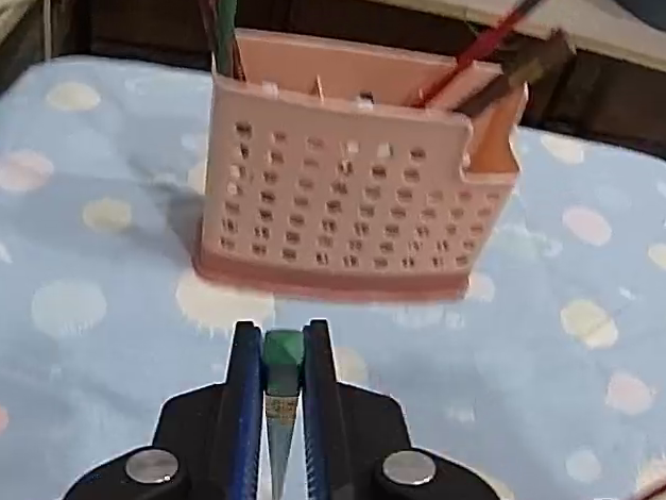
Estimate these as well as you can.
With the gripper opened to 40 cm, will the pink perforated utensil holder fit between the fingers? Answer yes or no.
yes
